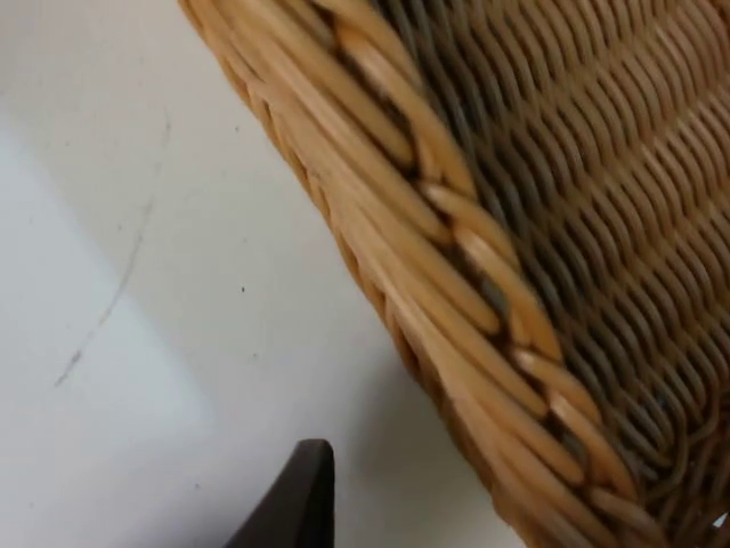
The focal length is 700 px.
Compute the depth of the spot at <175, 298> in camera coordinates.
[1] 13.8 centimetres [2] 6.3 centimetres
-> 1
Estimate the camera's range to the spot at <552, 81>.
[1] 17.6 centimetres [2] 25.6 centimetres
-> 1
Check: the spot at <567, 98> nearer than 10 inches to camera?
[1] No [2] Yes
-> 2
